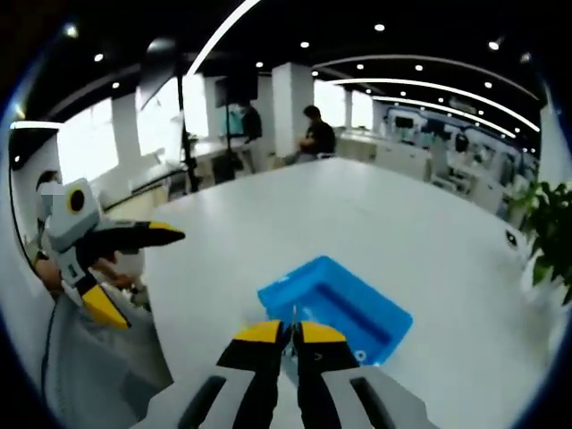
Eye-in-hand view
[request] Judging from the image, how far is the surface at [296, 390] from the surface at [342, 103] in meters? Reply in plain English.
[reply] 5.92 m
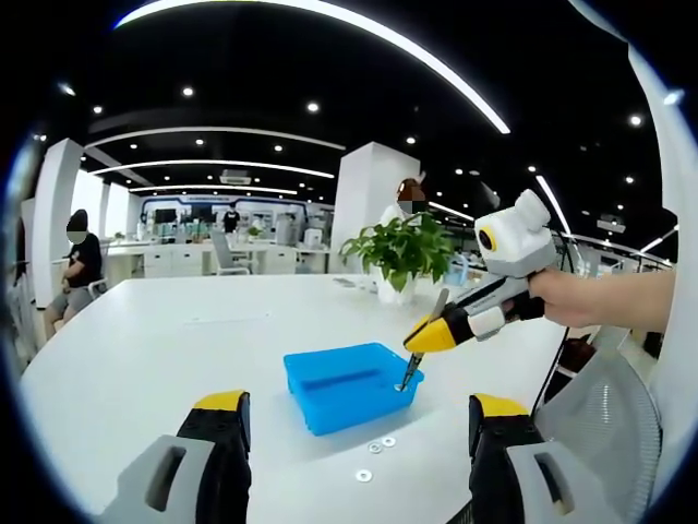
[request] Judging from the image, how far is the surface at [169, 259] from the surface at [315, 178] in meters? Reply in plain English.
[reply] 3.84 m
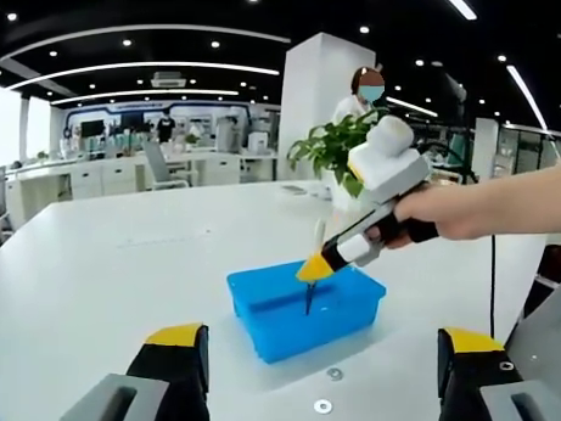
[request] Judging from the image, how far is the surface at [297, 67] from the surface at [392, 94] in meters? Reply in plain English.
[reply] 2.07 m
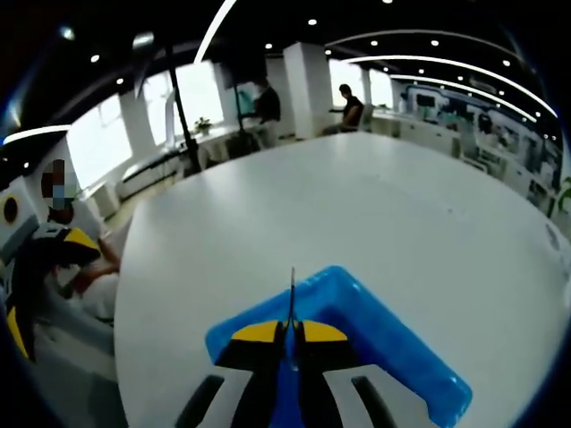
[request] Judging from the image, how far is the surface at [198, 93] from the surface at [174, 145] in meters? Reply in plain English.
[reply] 3.56 m
